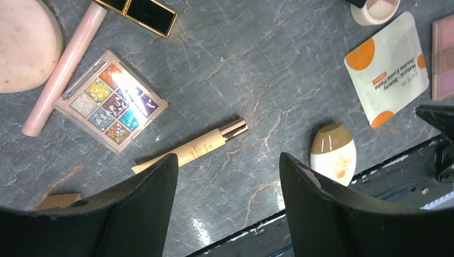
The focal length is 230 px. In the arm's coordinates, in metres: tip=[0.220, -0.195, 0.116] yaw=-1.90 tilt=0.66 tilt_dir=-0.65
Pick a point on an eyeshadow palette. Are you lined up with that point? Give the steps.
Eyeshadow palette: pixel (110, 101)
Where the gripper would land if lowered straight down: (205, 121)
Gap right in the picture: about -0.090 m
Gap up in the picture: about 0.026 m
Picture right, in the arm's axes = (cos(yaw), sin(yaw)) = (cos(-1.90), sin(-1.90)) = (-0.323, -0.946)
Picture up, in the arm's axes = (-sin(yaw), cos(yaw)) = (0.946, -0.323)
Move = gap right * picture right + gap up * picture up = -0.090 * (-0.323, -0.946) + 0.026 * (0.946, -0.323) = (0.054, 0.077) m
Goal = tip + move = (0.220, -0.195) + (0.054, 0.077) = (0.274, -0.118) m
Distance to move = sqrt(0.054^2 + 0.077^2) = 0.094 m
Lined up (within 0.02 m)? 0.094 >= 0.02, so no
